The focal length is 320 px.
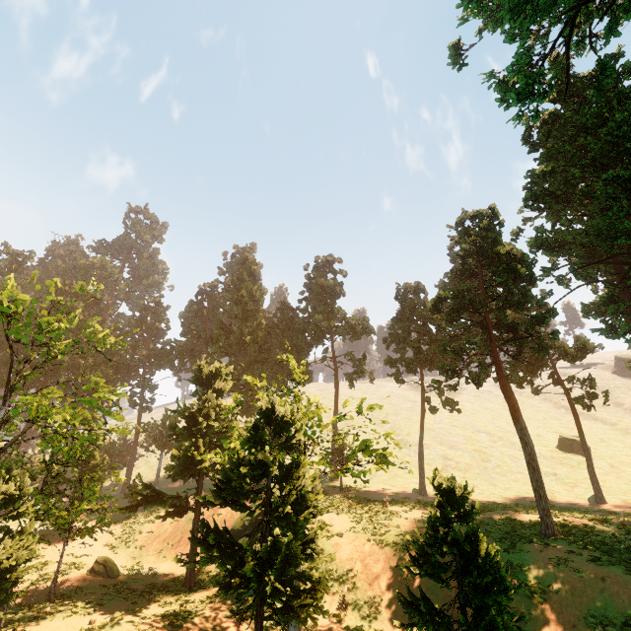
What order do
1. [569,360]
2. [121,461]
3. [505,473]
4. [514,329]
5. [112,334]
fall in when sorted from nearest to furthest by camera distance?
[514,329] → [569,360] → [505,473] → [121,461] → [112,334]

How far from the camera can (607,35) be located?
723 inches

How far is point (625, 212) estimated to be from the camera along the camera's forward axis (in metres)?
20.7

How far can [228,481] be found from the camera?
10430 millimetres

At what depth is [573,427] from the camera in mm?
64438

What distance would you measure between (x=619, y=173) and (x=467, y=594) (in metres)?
25.9

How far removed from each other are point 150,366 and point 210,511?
26.7m

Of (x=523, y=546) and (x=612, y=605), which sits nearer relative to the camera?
(x=612, y=605)

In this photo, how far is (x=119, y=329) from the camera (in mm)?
49688

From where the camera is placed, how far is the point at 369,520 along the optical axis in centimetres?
2178

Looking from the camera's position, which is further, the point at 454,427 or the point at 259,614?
the point at 454,427

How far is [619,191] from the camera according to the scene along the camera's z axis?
22.9m

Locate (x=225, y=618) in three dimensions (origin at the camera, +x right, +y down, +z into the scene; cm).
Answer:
(-403, 1356, 1411)

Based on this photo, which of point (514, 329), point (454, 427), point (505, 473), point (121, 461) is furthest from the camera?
point (454, 427)

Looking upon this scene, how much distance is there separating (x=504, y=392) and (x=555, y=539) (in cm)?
803

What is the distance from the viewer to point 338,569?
683 inches

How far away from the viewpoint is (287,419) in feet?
35.9

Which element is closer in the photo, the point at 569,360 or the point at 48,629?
the point at 48,629

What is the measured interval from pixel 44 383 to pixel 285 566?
163 ft

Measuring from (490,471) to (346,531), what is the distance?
29078 mm

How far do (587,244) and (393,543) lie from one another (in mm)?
27079

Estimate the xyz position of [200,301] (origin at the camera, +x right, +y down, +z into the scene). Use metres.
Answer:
(-18.82, -2.34, 51.69)

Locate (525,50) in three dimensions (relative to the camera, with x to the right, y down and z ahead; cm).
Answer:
(1431, -1808, 2155)
